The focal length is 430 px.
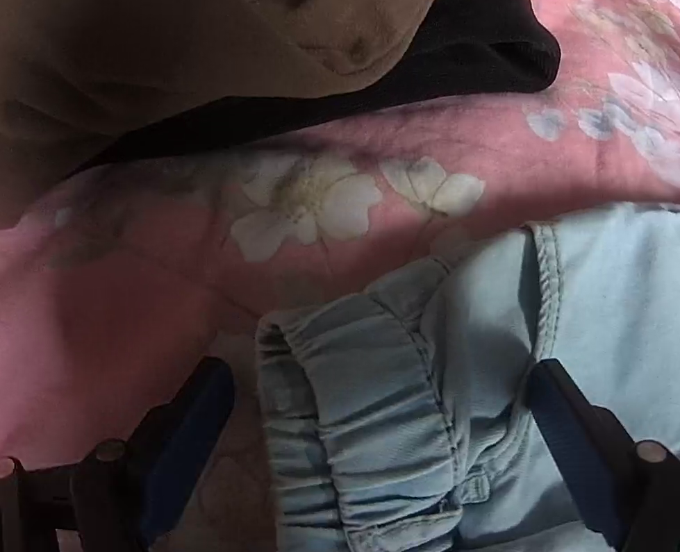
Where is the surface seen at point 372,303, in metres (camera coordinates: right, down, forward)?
(0.008, 0.007, 0.104)

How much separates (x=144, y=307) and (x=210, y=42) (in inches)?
2.86

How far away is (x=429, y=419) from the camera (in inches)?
3.47

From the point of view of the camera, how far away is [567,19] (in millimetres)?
193

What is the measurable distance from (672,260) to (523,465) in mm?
97

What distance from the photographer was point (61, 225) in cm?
11.4

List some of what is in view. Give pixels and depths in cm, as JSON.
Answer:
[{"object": "pants", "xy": [628, 325], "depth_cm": 11.3}]

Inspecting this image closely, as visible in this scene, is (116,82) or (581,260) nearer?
(116,82)

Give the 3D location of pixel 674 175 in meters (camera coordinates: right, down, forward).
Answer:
(0.167, -0.049, 0.161)

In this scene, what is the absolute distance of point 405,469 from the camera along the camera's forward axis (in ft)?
0.277

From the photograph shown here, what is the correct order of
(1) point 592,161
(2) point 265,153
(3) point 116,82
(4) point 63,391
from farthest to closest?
1. (1) point 592,161
2. (2) point 265,153
3. (4) point 63,391
4. (3) point 116,82

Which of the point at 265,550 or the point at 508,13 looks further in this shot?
the point at 508,13

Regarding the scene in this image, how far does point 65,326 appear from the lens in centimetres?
10.6

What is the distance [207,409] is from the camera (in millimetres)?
92

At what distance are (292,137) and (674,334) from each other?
6.00 inches

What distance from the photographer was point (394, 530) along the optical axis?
0.084 metres

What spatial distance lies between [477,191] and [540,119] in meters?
0.059

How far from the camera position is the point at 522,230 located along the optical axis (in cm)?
11.5
